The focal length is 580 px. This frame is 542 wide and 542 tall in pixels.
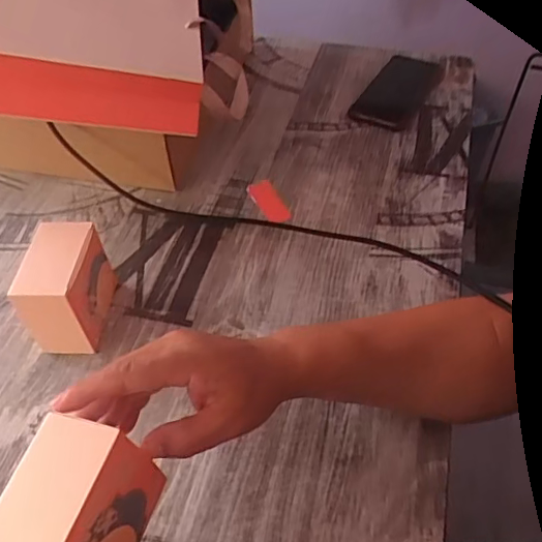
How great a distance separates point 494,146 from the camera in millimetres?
1364

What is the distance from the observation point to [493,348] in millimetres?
445

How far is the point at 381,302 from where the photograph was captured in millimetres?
563

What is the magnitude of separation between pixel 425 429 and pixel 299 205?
0.295m

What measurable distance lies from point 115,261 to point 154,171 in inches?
4.55

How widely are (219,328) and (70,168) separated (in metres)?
0.284

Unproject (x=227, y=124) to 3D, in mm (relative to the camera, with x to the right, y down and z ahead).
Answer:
(-54, -178, 705)

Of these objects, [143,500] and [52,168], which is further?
[52,168]

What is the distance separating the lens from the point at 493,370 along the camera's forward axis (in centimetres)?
44.6

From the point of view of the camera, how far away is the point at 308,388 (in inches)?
16.31

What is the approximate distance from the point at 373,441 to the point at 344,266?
0.188m

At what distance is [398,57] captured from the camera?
0.821 metres

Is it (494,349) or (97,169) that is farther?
(97,169)

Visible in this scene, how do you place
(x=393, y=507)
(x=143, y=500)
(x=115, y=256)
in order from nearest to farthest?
1. (x=143, y=500)
2. (x=393, y=507)
3. (x=115, y=256)

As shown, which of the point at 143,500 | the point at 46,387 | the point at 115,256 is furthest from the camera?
the point at 115,256

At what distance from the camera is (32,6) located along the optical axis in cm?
66.5

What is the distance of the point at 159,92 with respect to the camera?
0.586 metres

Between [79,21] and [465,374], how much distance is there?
0.584 metres

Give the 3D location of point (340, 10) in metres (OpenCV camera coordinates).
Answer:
(0.138, -0.515, 1.146)

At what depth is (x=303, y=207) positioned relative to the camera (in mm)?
656

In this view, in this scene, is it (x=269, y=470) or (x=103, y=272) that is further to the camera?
(x=103, y=272)

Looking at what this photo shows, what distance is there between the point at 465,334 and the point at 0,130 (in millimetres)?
498

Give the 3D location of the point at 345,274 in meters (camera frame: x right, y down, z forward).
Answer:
(0.075, 0.004, 0.582)
